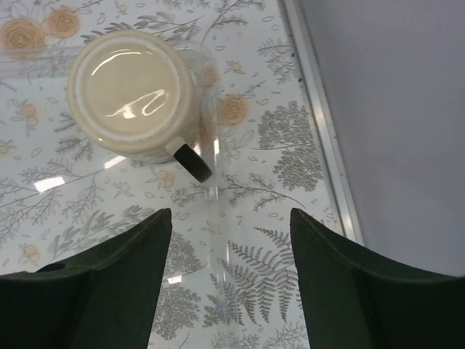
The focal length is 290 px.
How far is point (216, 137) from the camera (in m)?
0.277
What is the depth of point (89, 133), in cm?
18.4
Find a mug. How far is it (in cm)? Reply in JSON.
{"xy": [133, 101], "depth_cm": 18.5}
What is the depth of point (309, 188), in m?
0.286
